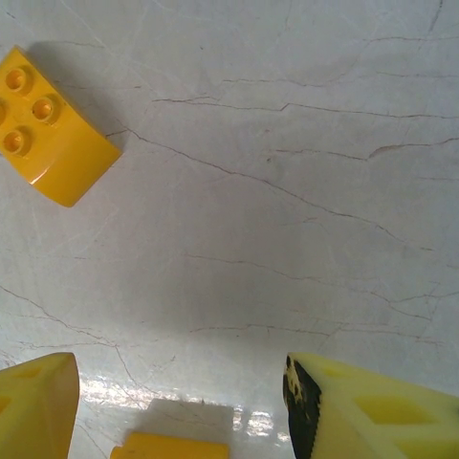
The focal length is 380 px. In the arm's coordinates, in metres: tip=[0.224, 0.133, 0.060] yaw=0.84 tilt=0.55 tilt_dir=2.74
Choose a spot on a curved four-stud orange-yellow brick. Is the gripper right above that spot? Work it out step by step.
Curved four-stud orange-yellow brick: pixel (40, 124)
Where the gripper would land: (205, 330)
Gap right in the picture ≈ -0.056 m
Gap up in the picture ≈ 0.077 m
Picture right, in the arm's axes = (cos(yaw), sin(yaw)) = (cos(0.84), sin(0.84)) = (0.667, 0.745)
Picture up, in the arm's axes = (-sin(yaw), cos(yaw)) = (-0.745, 0.667)
Move = gap right · picture right + gap up · picture up = -0.056 · (0.667, 0.745) + 0.077 · (-0.745, 0.667) = (-0.095, 0.010) m
Target = tip + move = (0.224, 0.133) + (-0.095, 0.010) = (0.129, 0.143) m
Distance to move = √((-0.095)² + 0.010²) = 0.096 m
Lined up (within 0.02 m)? 0.096 ≥ 0.02, so no
